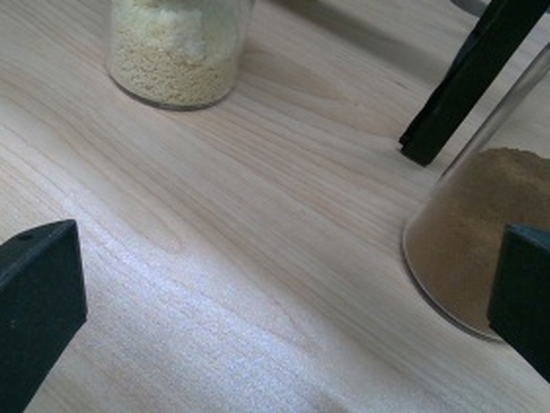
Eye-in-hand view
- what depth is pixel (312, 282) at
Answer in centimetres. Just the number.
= 14.0
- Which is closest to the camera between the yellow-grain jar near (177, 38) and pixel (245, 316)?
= pixel (245, 316)
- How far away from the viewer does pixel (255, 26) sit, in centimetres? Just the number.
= 24.7
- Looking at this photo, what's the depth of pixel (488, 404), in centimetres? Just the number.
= 12.9
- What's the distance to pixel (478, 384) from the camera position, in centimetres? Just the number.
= 13.2
